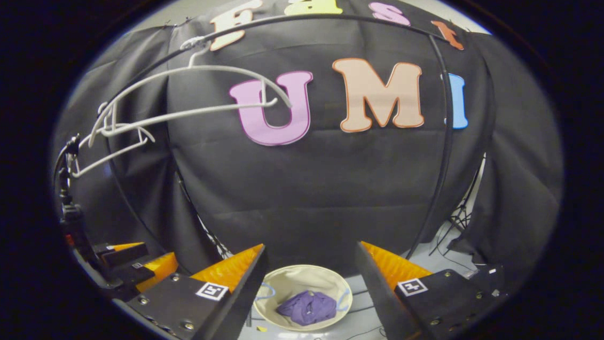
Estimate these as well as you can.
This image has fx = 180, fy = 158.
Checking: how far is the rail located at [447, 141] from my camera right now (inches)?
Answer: 9.8
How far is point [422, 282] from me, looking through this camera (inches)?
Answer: 2.2
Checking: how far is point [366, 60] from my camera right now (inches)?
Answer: 17.8
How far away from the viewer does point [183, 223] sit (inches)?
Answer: 22.9
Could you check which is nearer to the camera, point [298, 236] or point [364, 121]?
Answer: point [364, 121]
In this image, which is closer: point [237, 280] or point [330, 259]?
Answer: point [237, 280]
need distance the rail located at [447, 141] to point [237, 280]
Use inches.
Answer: 15.9
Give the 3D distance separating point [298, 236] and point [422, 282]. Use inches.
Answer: 29.4
